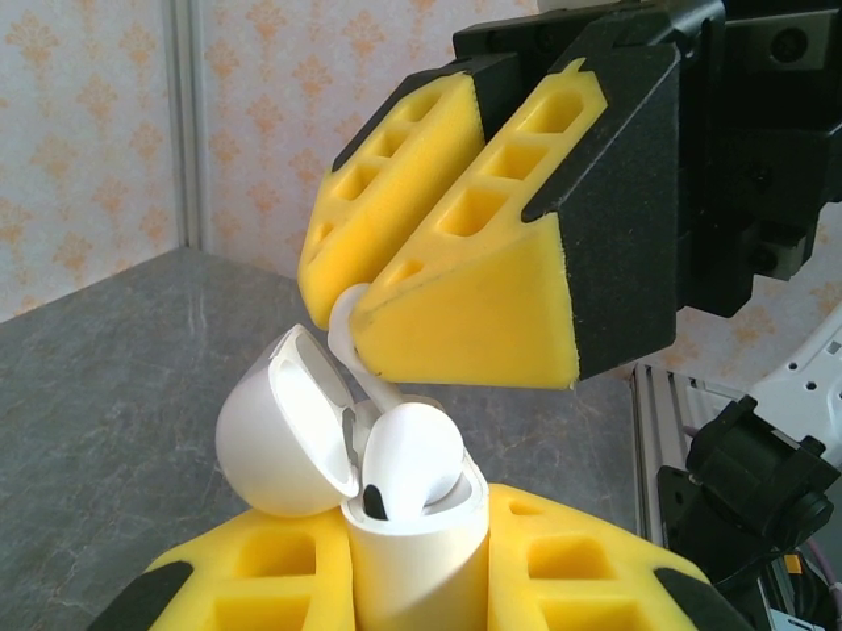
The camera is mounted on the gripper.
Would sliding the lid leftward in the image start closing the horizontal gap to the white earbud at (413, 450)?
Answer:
No.
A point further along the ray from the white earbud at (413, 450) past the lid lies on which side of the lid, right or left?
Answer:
Left.
